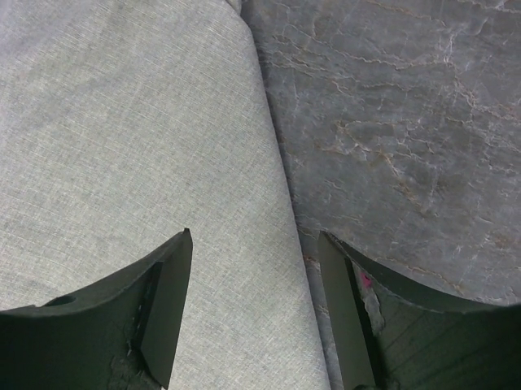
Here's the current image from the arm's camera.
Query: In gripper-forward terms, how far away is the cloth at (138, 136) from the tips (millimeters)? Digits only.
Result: 99
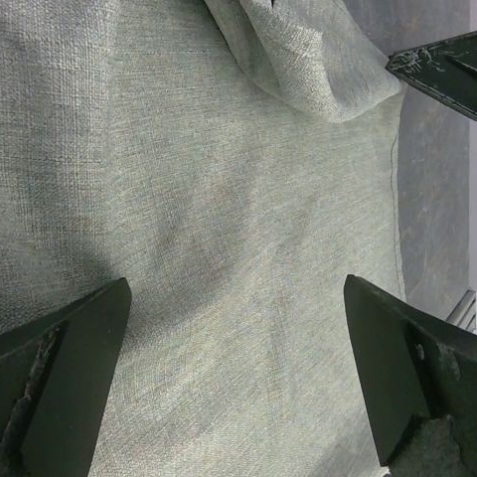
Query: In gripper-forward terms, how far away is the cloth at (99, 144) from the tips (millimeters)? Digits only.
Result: 39
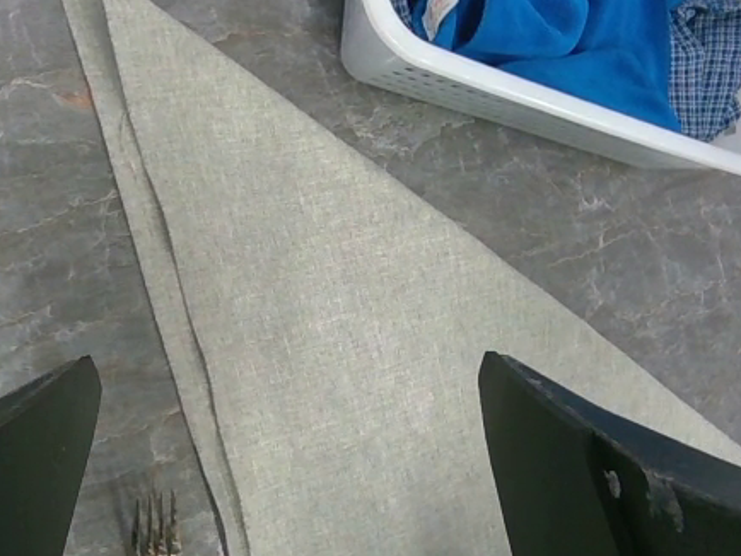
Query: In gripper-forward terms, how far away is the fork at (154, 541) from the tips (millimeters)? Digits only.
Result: 40
